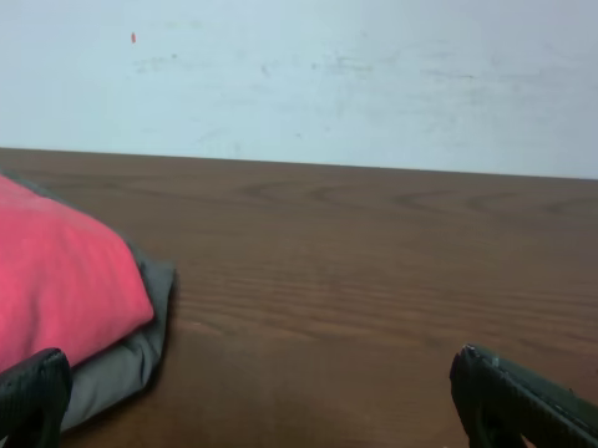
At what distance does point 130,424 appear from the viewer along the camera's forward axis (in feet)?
0.80

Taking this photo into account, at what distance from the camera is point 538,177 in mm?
640

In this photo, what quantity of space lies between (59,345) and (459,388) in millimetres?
188

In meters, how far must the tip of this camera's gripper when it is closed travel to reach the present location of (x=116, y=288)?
0.17

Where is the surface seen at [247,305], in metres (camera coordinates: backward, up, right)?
(-0.346, -0.070, -0.045)

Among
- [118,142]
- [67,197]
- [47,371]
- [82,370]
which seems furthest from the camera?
[118,142]

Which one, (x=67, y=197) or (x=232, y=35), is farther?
(x=232, y=35)

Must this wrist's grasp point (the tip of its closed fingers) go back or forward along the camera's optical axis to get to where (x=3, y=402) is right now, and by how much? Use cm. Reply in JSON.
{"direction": "back", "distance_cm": 2.8}

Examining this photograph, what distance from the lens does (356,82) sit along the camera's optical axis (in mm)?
558

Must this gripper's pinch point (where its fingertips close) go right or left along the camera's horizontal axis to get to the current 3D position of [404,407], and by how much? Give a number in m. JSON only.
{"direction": "right", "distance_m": 0.080}

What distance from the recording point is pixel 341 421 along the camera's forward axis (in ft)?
0.87

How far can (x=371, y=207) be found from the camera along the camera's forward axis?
0.52 metres

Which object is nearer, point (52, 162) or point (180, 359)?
point (180, 359)

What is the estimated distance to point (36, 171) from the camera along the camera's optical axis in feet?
1.73

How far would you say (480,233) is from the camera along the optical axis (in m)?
0.48

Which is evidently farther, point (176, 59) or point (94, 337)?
point (176, 59)

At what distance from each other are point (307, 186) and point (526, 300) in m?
0.29

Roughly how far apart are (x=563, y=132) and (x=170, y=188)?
558mm

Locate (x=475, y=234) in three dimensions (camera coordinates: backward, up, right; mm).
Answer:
(-482, -12, 201)

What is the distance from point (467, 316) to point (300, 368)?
16.1cm

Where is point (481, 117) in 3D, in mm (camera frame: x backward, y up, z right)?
(-589, 150, 254)

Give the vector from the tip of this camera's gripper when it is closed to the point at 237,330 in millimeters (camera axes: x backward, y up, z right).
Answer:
(-227, -51, -41)

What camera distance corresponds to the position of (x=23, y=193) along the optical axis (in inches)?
9.72

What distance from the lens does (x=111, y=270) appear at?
22.9 centimetres

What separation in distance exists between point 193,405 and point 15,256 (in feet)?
0.47

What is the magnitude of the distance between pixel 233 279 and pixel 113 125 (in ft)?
1.16

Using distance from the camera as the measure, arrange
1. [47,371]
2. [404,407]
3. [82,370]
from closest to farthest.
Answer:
1. [47,371]
2. [82,370]
3. [404,407]
